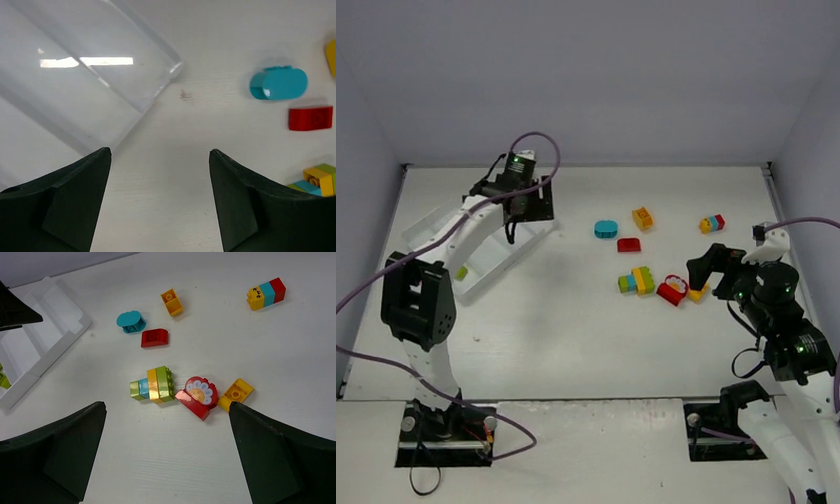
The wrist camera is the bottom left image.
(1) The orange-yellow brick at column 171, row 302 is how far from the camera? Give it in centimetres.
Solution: Depth: 43.6 cm.
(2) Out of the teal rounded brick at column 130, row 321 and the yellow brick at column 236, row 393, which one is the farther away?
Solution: The teal rounded brick sits farther back.
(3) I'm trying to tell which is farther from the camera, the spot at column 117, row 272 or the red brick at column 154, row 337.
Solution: The spot at column 117, row 272 is further away.
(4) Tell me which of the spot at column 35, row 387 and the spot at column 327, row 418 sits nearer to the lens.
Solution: Closer: the spot at column 327, row 418
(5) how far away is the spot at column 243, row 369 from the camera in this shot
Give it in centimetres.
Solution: The spot at column 243, row 369 sits about 38.1 cm away.
